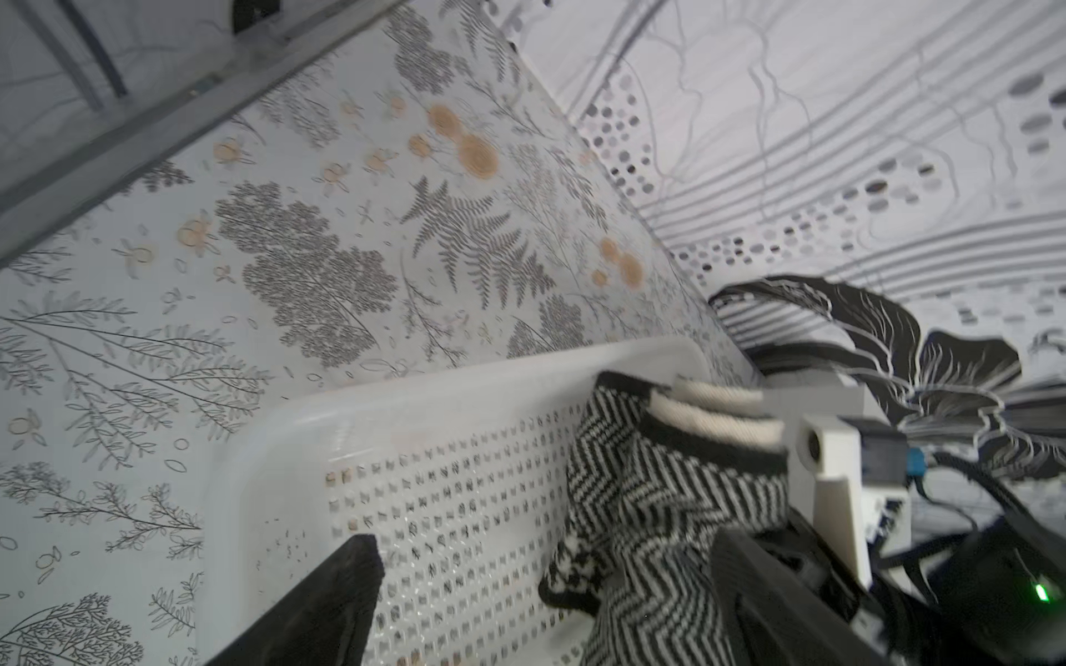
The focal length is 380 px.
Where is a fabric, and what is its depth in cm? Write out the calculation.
Position in the image: (579, 570)
Edges: (569, 608), (622, 374)
Span in the image = √((622 − 569)² + (608 − 374)²) = 240 px
Actual span ≈ 17.7 cm
Distance from the camera = focal length × actual span / span in the image = 380 × 17.7 / 240 = 28.0 cm
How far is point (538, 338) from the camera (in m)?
0.371
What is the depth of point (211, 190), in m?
0.243
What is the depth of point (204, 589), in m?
0.216
